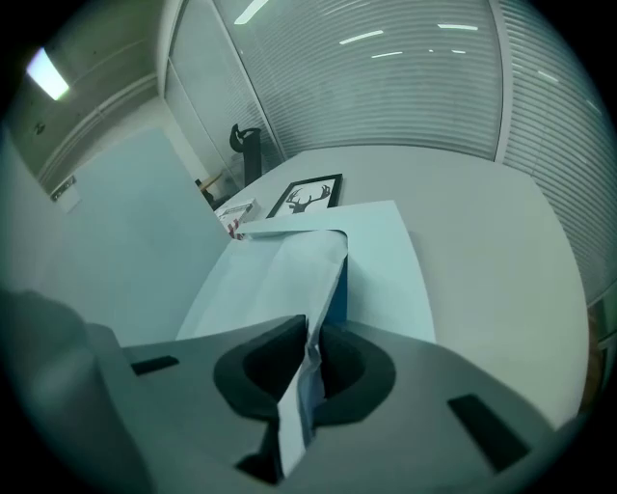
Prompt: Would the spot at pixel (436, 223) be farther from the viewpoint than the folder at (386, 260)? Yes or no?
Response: Yes

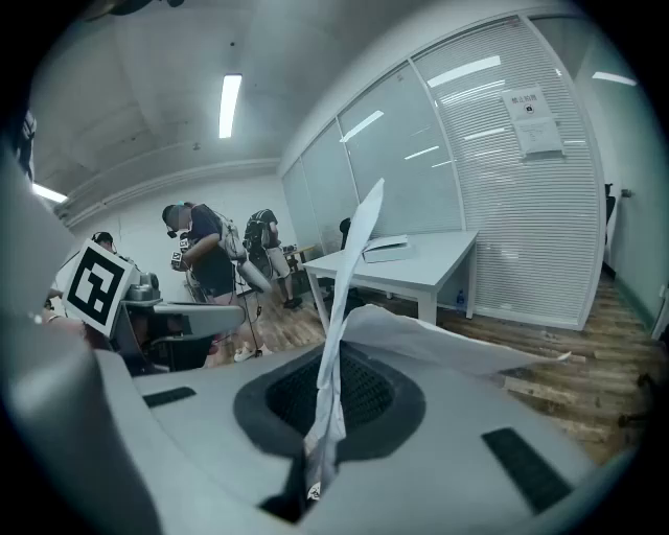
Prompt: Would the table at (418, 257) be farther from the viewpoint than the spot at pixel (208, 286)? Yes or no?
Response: No

